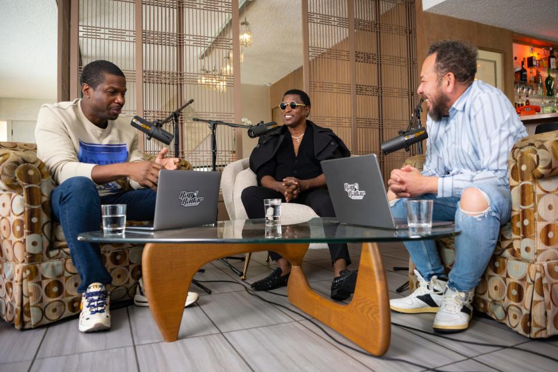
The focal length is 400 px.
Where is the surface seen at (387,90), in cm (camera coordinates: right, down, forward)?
(123, -107, 447)

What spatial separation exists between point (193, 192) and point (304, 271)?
4.08ft

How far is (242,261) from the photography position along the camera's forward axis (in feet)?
9.41

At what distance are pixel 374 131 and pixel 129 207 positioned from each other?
3274mm

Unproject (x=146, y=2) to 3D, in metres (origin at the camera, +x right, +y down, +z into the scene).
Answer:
(-1.17, -1.62, 3.49)

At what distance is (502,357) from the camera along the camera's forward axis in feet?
3.72

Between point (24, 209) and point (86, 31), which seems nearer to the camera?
point (24, 209)

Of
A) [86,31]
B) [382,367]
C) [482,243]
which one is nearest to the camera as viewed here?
[382,367]

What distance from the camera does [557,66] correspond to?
5523 millimetres

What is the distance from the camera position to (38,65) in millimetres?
7074

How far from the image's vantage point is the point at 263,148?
2.56 m

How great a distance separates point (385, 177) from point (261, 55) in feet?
12.5

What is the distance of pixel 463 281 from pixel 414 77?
3.74m

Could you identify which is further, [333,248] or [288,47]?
[288,47]

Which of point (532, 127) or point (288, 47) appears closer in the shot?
point (532, 127)

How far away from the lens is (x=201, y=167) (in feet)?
11.3

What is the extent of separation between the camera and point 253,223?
1.55 m

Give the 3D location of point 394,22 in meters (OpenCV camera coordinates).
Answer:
(1.35, -1.91, 4.62)

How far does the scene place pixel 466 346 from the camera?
4.01 feet

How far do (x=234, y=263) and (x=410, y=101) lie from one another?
9.79 feet

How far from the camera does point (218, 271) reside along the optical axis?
2.51 m

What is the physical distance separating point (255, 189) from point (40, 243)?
44.9 inches

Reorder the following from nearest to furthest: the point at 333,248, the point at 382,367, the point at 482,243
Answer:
the point at 382,367
the point at 482,243
the point at 333,248
